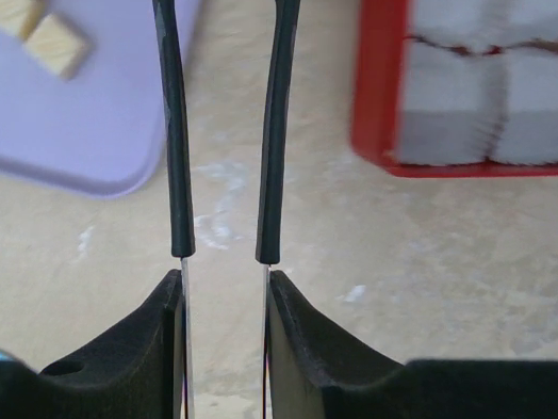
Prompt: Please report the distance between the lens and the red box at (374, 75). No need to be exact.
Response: 0.26 m.

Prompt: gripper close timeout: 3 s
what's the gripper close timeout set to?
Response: The gripper close timeout is 3 s.

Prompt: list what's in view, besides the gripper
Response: purple tray, small beige blocks, red box, tabletop

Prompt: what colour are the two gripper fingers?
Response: black

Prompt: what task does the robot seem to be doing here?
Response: possibly sorting small blocks

